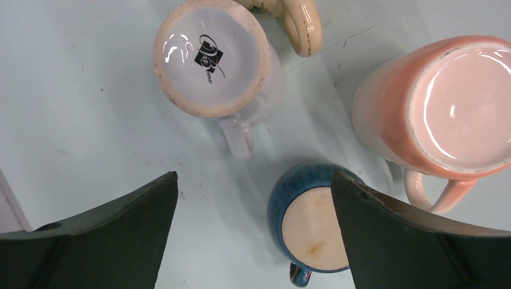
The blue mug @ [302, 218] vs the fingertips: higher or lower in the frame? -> lower
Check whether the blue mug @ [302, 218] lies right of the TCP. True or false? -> true
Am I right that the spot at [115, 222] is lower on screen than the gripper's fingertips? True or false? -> true
